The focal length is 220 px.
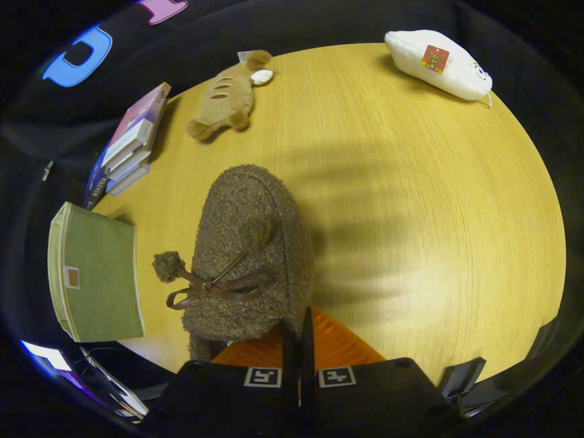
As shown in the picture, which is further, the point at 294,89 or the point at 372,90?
the point at 294,89

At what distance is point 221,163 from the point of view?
0.333 m

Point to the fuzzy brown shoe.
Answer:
(248, 242)

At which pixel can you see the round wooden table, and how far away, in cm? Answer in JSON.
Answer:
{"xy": [435, 195], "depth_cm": 21.6}

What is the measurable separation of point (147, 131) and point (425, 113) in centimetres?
50.4

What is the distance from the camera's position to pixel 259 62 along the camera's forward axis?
1.044ft

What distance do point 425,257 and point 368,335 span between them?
0.119 metres

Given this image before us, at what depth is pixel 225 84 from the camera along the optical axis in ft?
1.025

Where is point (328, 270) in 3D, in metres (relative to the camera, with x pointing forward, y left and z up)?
(0.237, -0.041, -0.067)

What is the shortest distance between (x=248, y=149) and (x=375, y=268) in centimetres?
26.3

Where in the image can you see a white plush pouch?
(439,65)

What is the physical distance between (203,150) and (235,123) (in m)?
0.088

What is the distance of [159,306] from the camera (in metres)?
0.313

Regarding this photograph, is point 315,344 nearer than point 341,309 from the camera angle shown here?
Yes

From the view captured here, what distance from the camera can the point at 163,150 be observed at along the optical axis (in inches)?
16.49

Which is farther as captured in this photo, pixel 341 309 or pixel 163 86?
pixel 163 86

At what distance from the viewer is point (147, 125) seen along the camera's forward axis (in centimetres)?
34.6

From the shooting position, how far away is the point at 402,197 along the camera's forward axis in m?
0.229

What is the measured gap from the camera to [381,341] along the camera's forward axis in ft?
0.636

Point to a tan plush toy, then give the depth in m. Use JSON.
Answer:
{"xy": [225, 99], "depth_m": 0.302}

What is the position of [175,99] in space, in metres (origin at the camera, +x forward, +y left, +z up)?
(0.502, 0.361, 0.421)

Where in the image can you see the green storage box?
[98, 273]
